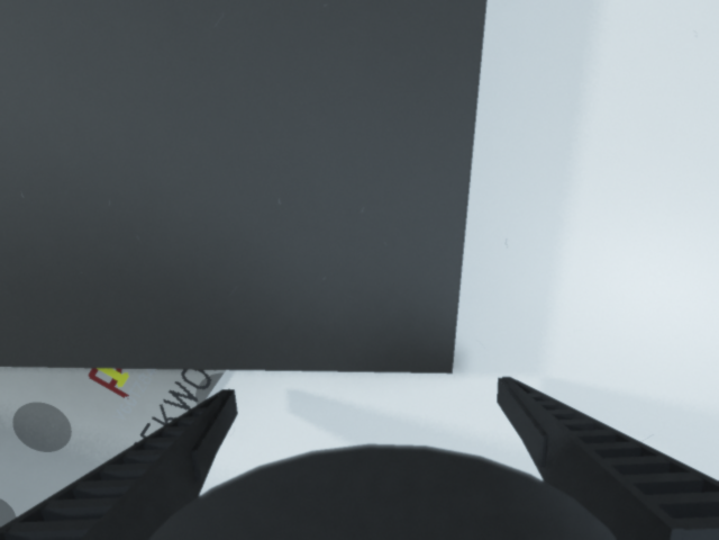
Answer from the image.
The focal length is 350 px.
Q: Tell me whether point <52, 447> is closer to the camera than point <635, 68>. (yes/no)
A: No.
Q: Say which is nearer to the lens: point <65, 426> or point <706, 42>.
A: Point <706, 42>.
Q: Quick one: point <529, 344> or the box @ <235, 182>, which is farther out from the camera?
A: Point <529, 344>.
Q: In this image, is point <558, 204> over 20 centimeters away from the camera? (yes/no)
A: No.
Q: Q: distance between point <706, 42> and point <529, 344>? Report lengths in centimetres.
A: Approximately 10.9 centimeters.
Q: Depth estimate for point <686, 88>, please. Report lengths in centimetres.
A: Approximately 10.9 centimeters.
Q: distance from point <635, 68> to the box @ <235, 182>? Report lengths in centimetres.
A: Approximately 12.6 centimeters.
